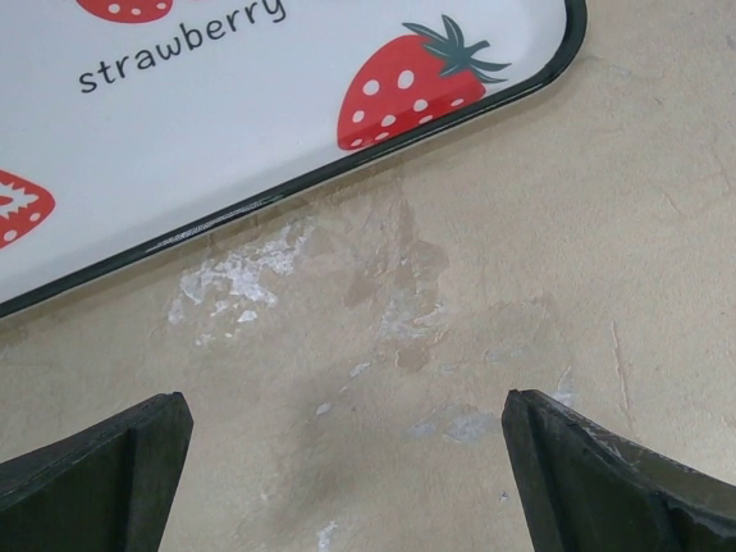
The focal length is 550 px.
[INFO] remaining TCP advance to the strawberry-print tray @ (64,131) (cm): 16.0
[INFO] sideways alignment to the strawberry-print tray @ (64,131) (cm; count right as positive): -14.3
